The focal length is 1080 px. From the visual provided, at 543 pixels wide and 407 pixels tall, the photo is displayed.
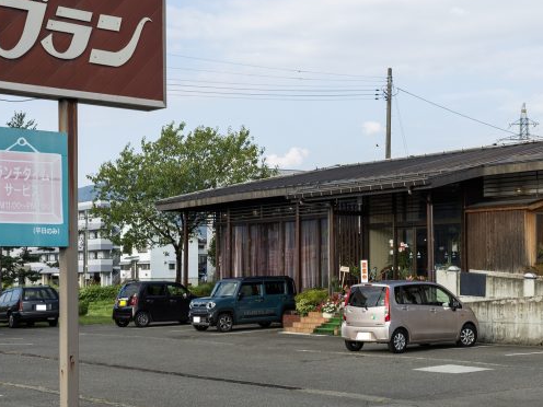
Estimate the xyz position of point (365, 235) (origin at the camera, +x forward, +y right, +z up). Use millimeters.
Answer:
(36792, 3184, -1094)

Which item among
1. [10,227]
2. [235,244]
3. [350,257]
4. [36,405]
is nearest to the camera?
[10,227]

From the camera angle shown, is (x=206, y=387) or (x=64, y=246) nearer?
(x=64, y=246)

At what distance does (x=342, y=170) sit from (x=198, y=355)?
69.9ft

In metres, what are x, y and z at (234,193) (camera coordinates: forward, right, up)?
(39.85, -1.35, 0.39)

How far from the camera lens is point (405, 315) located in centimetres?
2347

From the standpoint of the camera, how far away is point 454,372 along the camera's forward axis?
19.2 m

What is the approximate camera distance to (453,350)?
23736 mm

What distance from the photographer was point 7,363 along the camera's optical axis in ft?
75.8

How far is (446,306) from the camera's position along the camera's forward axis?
24.4 metres

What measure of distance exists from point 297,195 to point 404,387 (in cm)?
1827

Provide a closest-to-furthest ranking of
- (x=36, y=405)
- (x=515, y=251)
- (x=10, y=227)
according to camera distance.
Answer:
1. (x=10, y=227)
2. (x=36, y=405)
3. (x=515, y=251)

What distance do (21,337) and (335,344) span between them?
1126 centimetres

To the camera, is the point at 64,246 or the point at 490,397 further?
the point at 490,397

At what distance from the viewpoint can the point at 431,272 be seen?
32.6m

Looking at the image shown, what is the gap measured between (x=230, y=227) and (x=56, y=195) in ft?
104

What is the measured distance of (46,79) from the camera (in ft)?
39.2

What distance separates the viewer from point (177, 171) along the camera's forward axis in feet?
228

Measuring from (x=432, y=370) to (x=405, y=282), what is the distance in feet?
15.3

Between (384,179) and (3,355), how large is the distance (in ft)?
39.3

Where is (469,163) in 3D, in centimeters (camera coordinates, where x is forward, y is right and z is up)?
(3214, 590, 119)

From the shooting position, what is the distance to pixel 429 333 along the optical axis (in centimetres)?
2399

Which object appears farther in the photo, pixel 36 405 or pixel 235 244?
pixel 235 244
